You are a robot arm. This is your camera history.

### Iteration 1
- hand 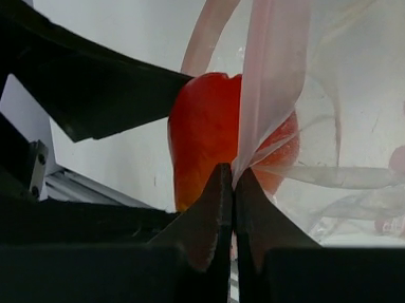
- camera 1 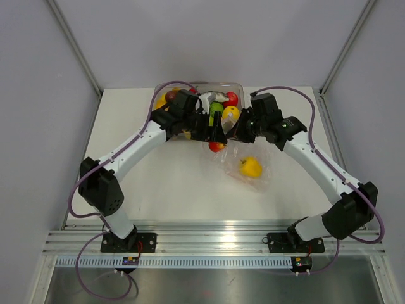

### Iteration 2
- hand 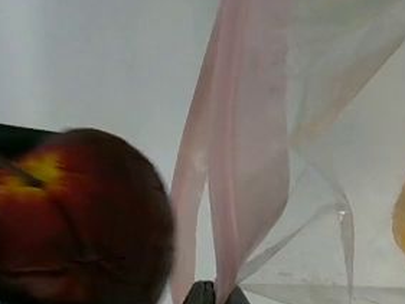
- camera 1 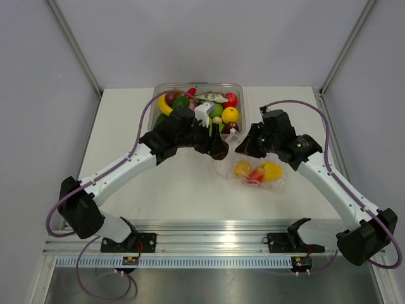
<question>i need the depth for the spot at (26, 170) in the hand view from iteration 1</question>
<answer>About 19.6 cm</answer>
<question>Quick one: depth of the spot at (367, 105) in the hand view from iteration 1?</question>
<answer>About 33.3 cm</answer>
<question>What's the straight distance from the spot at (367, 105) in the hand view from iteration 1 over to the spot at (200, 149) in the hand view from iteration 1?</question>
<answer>About 21.7 cm</answer>
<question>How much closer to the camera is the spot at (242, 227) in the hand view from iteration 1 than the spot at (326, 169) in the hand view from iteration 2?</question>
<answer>27.4 cm</answer>
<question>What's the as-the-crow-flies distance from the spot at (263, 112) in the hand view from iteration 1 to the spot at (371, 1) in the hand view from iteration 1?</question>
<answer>About 21.5 cm</answer>
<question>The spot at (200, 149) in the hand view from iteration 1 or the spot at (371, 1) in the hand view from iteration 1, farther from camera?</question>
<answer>The spot at (371, 1) in the hand view from iteration 1</answer>
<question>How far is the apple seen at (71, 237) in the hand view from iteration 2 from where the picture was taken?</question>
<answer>About 15.1 cm</answer>
